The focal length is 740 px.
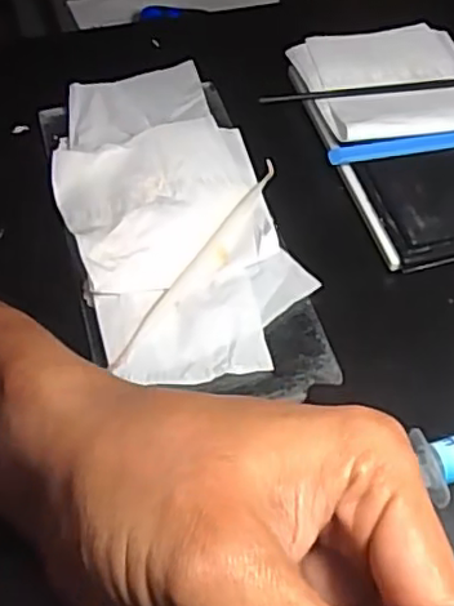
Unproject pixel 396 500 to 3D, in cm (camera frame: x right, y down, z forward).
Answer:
(4.2, 4.8, 18.6)

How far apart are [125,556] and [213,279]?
19.1 centimetres

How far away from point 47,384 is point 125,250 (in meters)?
0.141

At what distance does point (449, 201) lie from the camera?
14.17 inches

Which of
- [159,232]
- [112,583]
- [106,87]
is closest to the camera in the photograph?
[112,583]

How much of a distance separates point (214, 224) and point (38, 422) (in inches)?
7.12

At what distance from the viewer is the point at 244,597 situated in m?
0.157

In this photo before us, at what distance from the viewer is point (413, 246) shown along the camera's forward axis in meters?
0.353

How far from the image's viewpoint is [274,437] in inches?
7.53

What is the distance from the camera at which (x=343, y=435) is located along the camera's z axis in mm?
195

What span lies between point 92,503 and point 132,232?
185 mm

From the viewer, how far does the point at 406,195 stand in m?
0.370

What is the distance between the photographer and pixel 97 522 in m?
0.179

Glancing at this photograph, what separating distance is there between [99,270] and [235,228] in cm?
7.2

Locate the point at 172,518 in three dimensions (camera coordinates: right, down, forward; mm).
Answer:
(-11, 46, 169)

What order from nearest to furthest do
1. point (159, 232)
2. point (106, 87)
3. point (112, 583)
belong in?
point (112, 583) → point (159, 232) → point (106, 87)

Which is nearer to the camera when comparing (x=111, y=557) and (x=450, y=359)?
(x=111, y=557)

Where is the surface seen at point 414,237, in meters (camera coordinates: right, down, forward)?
(0.092, -0.032, 0.353)

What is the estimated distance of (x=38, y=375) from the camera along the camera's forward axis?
0.215 metres

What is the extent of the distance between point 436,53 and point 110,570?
365 mm

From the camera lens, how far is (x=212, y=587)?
15.8 cm

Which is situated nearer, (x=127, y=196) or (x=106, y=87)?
(x=127, y=196)

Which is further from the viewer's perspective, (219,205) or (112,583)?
(219,205)
